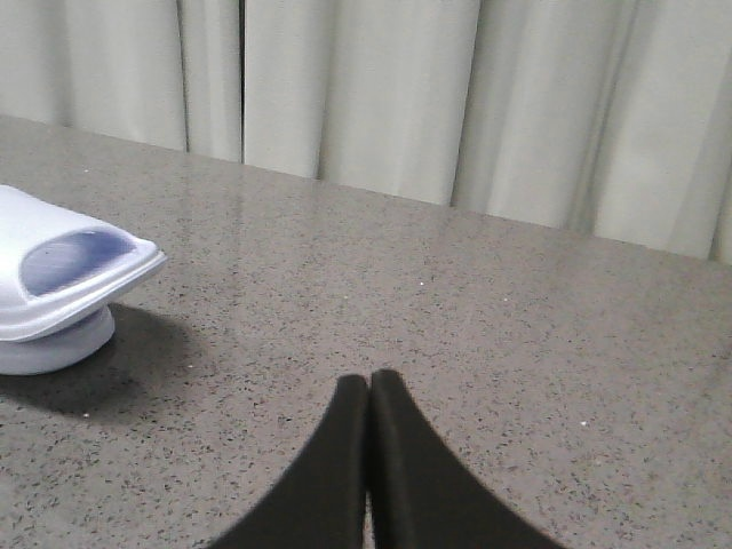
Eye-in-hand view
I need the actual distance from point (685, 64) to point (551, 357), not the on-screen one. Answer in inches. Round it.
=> 14 inches
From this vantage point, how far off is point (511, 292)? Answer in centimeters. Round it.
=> 50 centimeters
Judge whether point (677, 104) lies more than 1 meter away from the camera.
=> No
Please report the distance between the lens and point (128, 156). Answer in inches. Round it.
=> 27 inches
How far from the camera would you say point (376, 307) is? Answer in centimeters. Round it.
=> 45 centimeters
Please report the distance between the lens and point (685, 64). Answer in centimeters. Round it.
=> 57 centimeters
